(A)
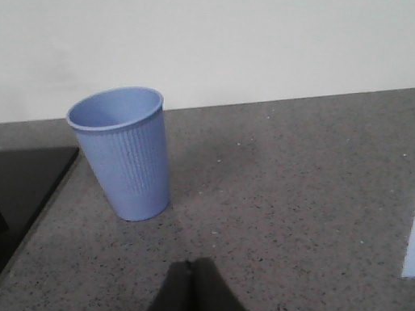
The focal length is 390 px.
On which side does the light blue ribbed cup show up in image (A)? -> left
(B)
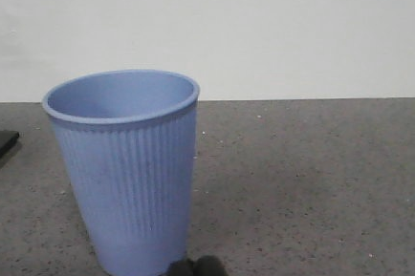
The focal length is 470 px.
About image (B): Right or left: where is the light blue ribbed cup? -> left
